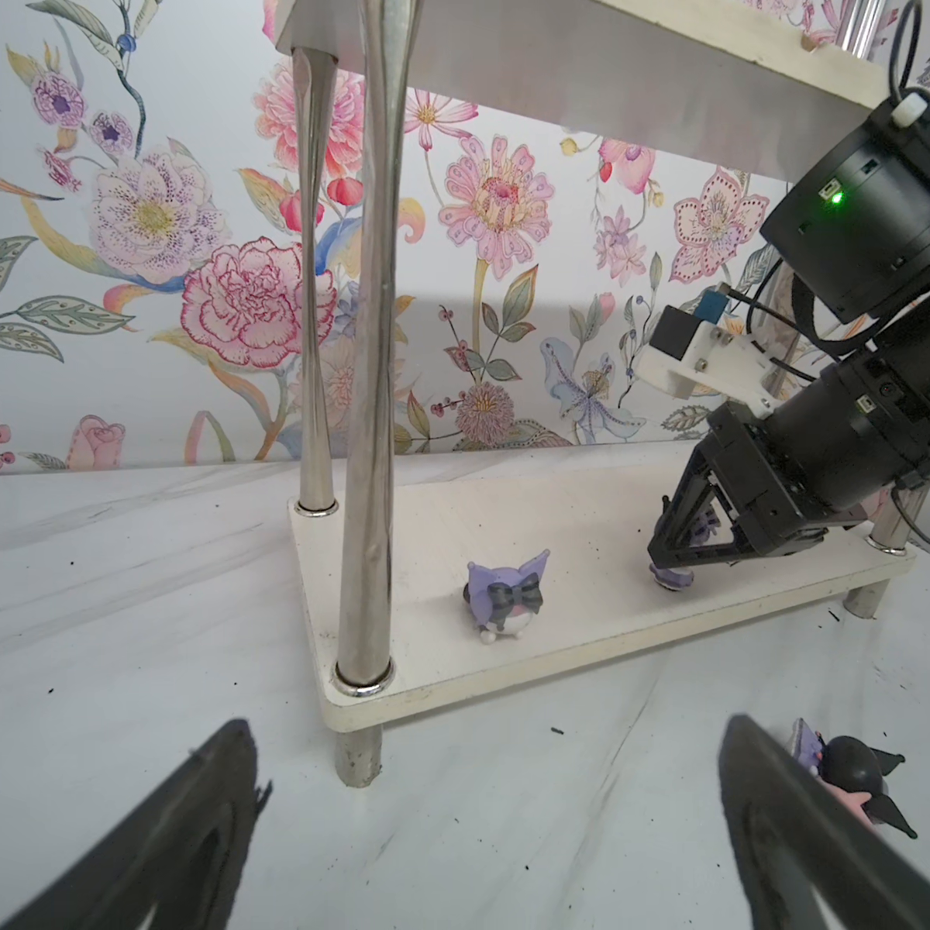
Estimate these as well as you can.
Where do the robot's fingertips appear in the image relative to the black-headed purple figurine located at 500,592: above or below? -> Below.
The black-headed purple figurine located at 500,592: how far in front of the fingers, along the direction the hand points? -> 14.8 cm.
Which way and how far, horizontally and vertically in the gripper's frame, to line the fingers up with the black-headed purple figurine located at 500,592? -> 0.8 cm to the right; 9.3 cm down.
